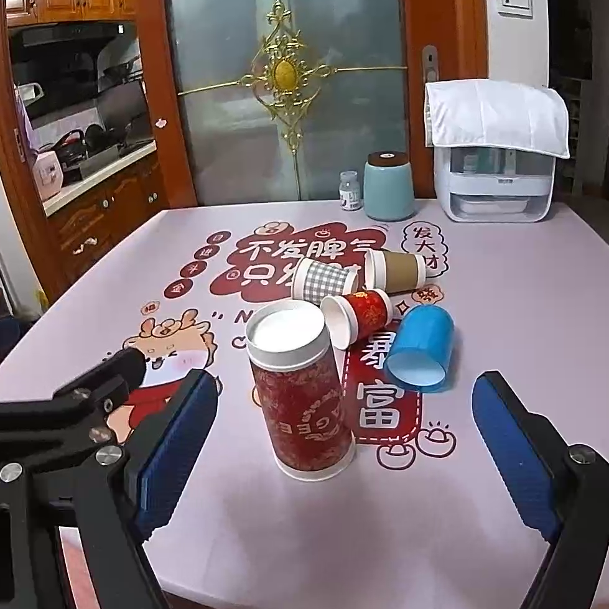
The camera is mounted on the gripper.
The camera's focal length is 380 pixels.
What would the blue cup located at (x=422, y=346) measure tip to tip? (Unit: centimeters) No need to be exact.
11 cm
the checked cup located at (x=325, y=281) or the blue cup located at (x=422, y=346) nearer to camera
the blue cup
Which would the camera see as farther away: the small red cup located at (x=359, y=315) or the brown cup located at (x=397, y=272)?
the brown cup
